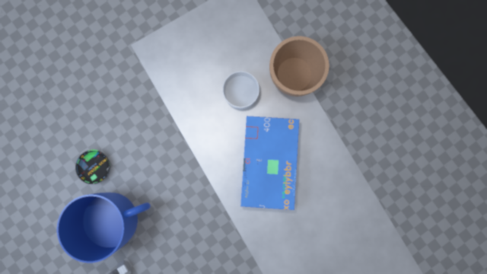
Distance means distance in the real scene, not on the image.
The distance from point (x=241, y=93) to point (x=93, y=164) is 9.7 inches.
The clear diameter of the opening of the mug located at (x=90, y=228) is 3.3 inches.
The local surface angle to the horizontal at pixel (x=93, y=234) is 1 degree.
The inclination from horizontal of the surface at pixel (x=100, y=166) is 0 degrees.
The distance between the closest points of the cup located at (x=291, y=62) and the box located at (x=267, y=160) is 1.3 inches.
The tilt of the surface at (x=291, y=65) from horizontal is 0 degrees.
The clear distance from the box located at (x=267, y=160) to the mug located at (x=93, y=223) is 5.0 inches.
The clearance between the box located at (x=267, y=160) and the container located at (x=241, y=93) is 0.5 inches.
